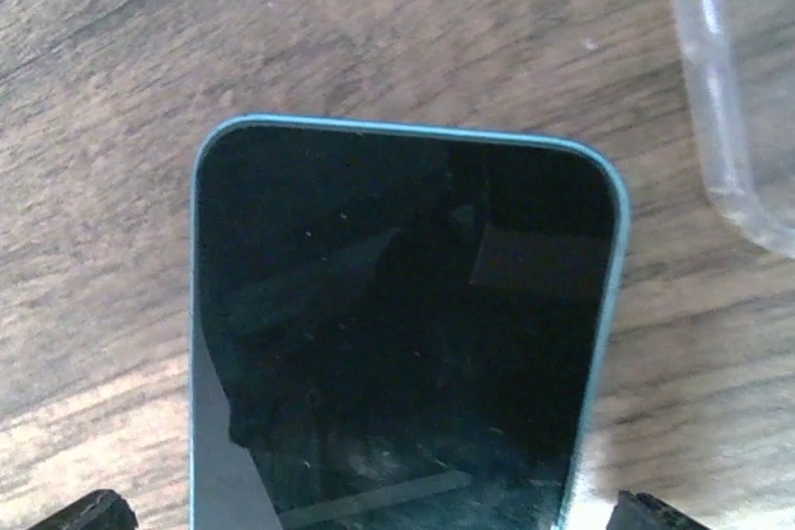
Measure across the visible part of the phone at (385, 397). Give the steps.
Actual size ≈ 7.3 cm
Opposite edges: (193, 397), (591, 399)
Apparent size = √((591 − 193)² + (399 − 397)²) = 398 px
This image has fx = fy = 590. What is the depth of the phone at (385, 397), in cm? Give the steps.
Distance = focal length × actual size ÷ apparent size = 590 × 7.3 ÷ 398 = 10.8 cm
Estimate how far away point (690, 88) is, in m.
0.09
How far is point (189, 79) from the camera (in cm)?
10.6
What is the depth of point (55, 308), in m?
0.13
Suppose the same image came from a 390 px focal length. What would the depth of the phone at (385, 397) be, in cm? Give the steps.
Distance = focal length × actual size ÷ apparent size = 390 × 7.3 ÷ 398 = 7.2 cm
